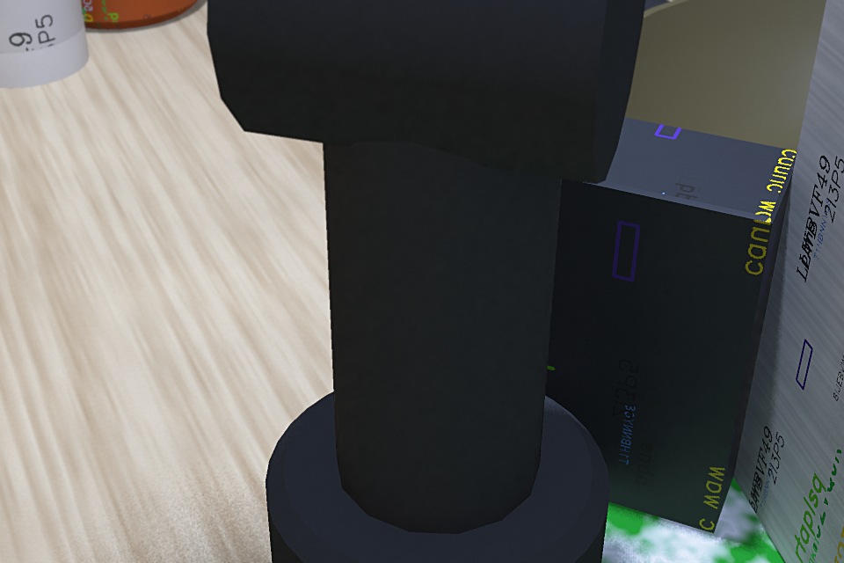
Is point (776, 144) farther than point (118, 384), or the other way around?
point (776, 144)

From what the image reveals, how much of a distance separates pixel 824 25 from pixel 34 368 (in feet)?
0.740

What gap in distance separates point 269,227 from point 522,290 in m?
0.202

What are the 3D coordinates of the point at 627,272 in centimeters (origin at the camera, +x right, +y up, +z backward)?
(4.3, 0.2, -27.0)

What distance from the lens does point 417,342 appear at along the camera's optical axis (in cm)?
22.4

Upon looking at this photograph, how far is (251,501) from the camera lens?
0.310 meters

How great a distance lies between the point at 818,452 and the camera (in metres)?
0.269

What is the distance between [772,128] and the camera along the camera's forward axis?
1.494 feet

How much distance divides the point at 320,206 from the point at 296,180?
19mm

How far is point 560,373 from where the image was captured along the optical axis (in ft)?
0.957

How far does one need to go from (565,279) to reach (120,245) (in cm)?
18.0

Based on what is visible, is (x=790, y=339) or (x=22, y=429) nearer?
(x=790, y=339)

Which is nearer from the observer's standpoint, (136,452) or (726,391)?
(726,391)

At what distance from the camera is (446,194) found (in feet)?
0.679

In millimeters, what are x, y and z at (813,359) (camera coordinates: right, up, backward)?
(82, -16, -266)

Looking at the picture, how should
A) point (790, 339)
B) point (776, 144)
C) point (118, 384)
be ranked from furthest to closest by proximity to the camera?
point (776, 144)
point (118, 384)
point (790, 339)

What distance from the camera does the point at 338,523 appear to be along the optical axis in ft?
0.829

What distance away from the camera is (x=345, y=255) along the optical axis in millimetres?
224

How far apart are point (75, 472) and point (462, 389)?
13.2 centimetres

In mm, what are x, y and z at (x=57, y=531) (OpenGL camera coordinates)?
(-86, -59, -302)

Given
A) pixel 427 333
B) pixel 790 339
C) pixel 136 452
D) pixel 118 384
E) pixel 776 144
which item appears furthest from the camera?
pixel 776 144

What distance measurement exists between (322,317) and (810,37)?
0.217 m

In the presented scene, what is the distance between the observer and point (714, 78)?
0.456 m
